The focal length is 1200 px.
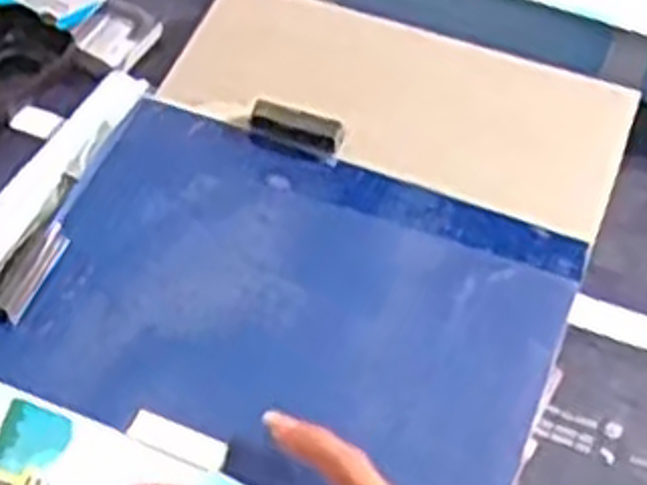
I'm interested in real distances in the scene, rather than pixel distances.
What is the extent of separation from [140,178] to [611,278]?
205 mm

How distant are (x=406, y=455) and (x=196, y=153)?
0.534 feet

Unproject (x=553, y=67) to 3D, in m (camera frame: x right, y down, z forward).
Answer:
(0.106, -0.081, 0.565)

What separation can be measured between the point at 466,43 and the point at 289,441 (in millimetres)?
232

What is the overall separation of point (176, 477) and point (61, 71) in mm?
235

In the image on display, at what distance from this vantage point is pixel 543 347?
48.5cm

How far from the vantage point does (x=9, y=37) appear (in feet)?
1.903

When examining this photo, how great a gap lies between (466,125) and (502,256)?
7.4 centimetres

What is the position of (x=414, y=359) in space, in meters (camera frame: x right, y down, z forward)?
(0.035, 0.045, 0.476)

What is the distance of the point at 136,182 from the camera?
514mm

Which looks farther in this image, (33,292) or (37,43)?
(37,43)

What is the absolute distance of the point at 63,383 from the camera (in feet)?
1.489

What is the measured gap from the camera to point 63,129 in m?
0.557

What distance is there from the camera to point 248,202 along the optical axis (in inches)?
20.16

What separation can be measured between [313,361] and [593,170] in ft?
0.517

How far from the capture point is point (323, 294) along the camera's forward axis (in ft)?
1.599

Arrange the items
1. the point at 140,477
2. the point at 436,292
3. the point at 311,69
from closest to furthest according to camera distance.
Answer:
the point at 140,477 < the point at 436,292 < the point at 311,69

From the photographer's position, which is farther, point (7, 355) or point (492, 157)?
point (492, 157)

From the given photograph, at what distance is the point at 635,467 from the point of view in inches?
18.94

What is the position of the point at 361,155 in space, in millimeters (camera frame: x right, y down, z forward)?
(17, -38, 527)

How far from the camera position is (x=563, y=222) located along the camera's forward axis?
0.512m

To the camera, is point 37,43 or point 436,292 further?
point 37,43

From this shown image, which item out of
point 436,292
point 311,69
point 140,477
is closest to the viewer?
point 140,477
